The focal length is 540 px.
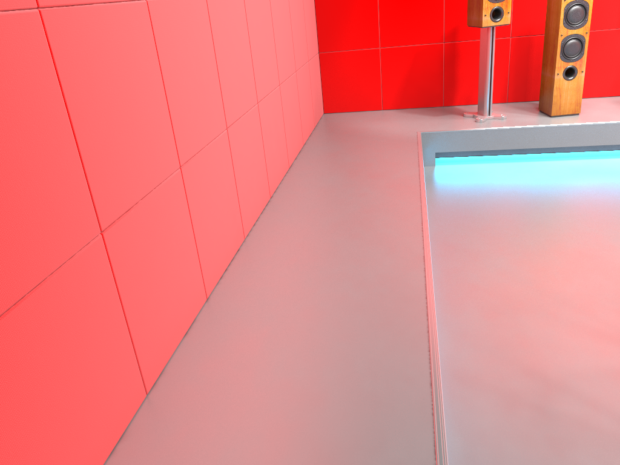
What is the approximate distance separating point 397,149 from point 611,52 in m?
2.01

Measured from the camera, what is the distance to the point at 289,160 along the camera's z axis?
327 cm

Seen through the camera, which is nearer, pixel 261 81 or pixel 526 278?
pixel 526 278

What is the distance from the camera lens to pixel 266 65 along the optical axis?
9.15 ft

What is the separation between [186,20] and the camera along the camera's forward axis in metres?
1.80

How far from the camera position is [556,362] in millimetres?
1832

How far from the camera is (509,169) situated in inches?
143

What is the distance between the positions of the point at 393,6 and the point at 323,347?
3.36 metres

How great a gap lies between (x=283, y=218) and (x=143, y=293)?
3.83ft

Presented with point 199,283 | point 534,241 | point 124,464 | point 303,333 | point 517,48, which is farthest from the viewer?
point 517,48

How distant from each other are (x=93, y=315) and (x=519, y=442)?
3.98ft

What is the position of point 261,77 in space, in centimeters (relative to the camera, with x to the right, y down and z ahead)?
(-24, -78, 270)

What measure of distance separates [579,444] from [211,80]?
5.59 ft

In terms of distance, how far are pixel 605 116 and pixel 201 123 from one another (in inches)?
119

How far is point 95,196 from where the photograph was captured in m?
1.27

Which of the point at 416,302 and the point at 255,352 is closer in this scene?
the point at 255,352

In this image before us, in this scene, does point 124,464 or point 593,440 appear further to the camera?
point 593,440

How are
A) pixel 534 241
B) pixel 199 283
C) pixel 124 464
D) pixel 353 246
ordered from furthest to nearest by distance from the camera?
pixel 534 241
pixel 353 246
pixel 199 283
pixel 124 464

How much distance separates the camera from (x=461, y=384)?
1779mm

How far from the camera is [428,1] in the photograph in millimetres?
4115

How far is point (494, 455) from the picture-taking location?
4.94 ft

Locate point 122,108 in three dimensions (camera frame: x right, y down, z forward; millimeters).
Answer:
(-485, -321, 1390)

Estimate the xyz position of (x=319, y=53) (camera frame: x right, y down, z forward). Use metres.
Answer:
(0.08, -1.47, 4.41)
